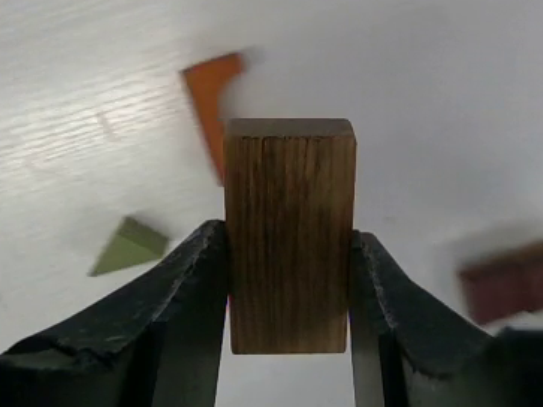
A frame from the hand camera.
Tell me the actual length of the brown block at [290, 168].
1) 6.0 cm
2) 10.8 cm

1

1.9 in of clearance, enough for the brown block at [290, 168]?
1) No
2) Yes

2

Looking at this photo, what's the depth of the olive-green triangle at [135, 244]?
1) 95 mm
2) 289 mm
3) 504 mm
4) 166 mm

2

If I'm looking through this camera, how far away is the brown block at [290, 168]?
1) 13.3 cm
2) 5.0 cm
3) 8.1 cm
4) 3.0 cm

1

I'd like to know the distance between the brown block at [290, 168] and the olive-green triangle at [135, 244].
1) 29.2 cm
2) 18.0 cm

2

